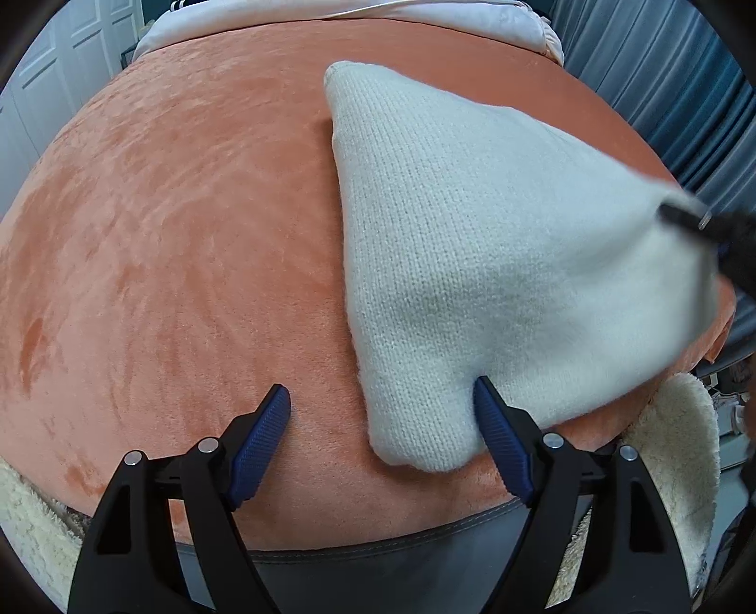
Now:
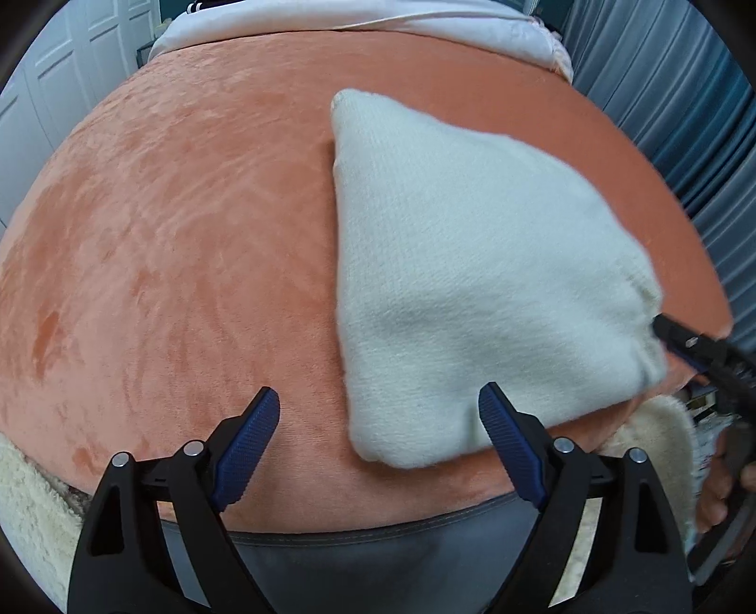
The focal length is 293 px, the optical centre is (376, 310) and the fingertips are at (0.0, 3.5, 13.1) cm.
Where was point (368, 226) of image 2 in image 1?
[375, 199]
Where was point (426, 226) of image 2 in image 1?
[443, 196]
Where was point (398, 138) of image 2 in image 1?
[400, 103]
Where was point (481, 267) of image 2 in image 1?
[509, 242]
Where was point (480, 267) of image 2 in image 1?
[507, 243]
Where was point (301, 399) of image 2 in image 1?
[313, 399]
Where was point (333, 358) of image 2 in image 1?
[346, 350]
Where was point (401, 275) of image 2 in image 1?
[419, 254]
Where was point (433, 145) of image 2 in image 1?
[442, 111]
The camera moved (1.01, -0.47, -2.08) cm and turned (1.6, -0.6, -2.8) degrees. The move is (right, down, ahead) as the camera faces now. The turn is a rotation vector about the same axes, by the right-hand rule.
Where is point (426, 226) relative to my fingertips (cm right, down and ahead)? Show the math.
Match in image 1: (443, 196)
Lens distortion: too large to triangulate
Depth ≈ 14.7 cm
Right of the camera = (x - centre x) · depth / focal length = (426 - 376) · 14.7 / 293 = 2.5 cm
Down from the camera = (y - centre y) · depth / focal length = (226 - 310) · 14.7 / 293 = -4.2 cm
Offset = (right, down, depth) - fingertips = (2.5, -4.2, 14.7) - (0.0, 3.5, 13.1) = (2.5, -7.7, 1.6) cm
Between the fingers? no
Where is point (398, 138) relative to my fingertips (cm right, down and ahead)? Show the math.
Match in image 1: (400, 103)
Lens distortion: too large to triangulate
Depth ≈ 18.0 cm
Right of the camera ≈ 1.5 cm
Down from the camera ≈ -12.0 cm
Offset = (right, down, depth) - fingertips = (1.5, -12.0, 18.0) - (0.0, 3.5, 13.1) = (1.5, -15.5, 4.9) cm
Between the fingers? no
